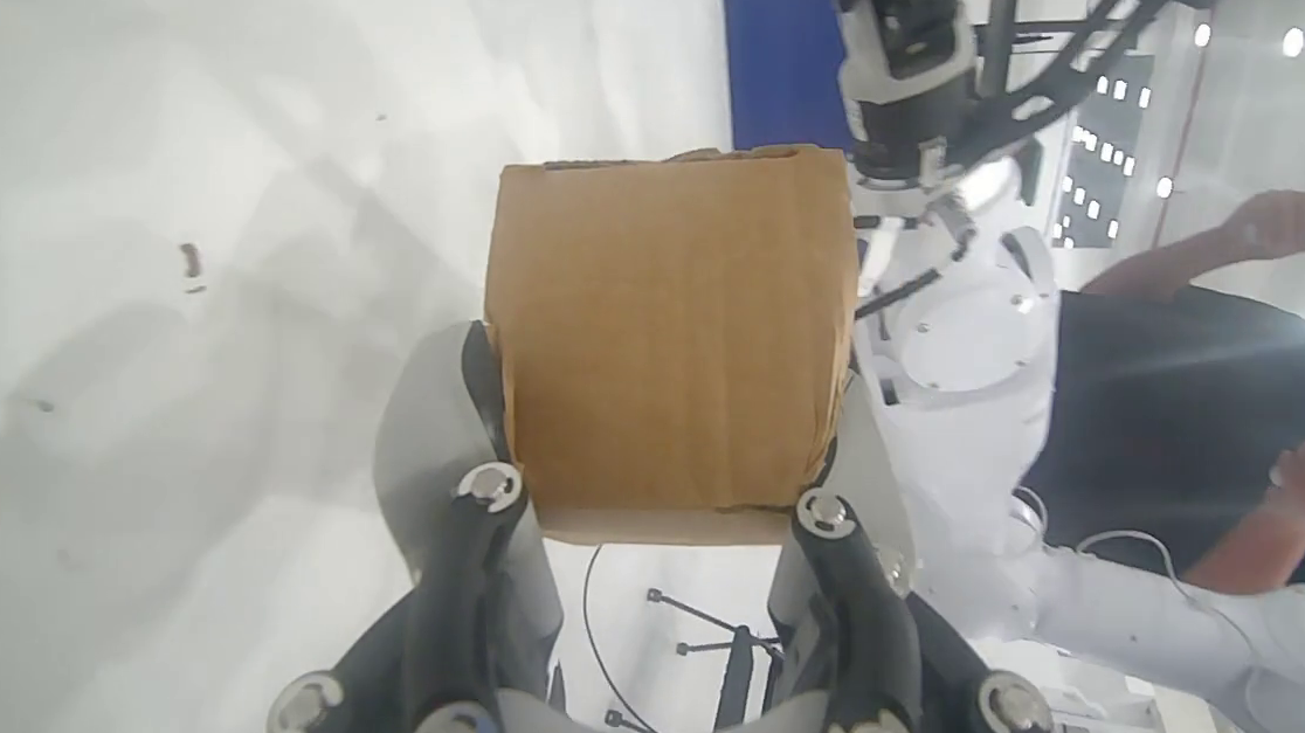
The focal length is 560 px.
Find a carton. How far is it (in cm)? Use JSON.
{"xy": [667, 350], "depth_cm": 11.3}
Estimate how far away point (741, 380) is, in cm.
11.2
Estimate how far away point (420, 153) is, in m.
0.193
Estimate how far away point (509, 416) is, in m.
0.108
